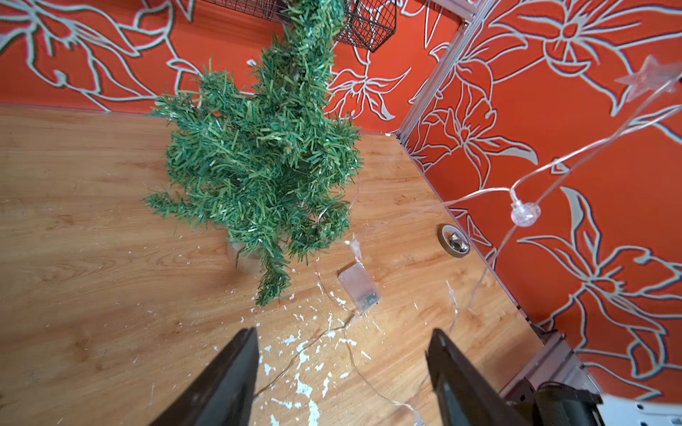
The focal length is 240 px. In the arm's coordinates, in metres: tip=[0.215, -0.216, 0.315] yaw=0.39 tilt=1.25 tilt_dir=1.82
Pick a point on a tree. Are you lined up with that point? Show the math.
Tree: pixel (264, 162)
Where the gripper would land if lowered straight down: (254, 411)
Error right in the picture ~ -0.057 m, after correcting for the viewing angle (in raw pixels, the point is right of the landing spot)
Error up in the picture ~ 0.152 m
Picture right, in the arm's axes = (cos(yaw), sin(yaw)) = (cos(0.39), sin(0.39)) = (0.925, 0.380)
Picture up, in the arm's axes = (-sin(yaw), cos(yaw)) = (-0.380, 0.925)
Move = error right * picture right + error up * picture up = -0.057 * (0.925, 0.380) + 0.152 * (-0.380, 0.925) = (-0.110, 0.119) m
Goal = tip + move = (0.215, -0.216) + (-0.110, 0.119) = (0.105, -0.097) m
Distance to move = sqrt((-0.110)**2 + 0.119**2) = 0.162 m
Lined up (within 0.02 m)? 0.162 >= 0.02, so no
